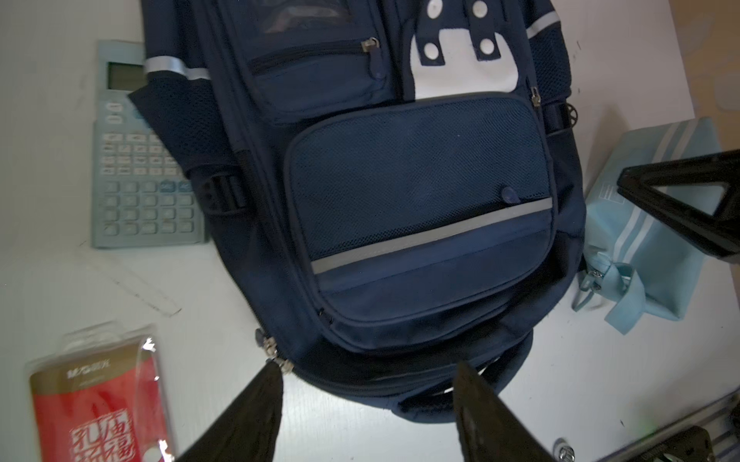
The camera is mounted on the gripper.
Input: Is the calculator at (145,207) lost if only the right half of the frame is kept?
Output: Yes
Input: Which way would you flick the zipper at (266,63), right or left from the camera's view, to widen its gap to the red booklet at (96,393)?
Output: Right
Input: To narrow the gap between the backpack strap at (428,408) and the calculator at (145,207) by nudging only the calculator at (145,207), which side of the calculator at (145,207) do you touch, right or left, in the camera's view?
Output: Left
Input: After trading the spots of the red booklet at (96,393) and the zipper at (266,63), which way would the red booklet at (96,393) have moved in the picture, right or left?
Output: Right
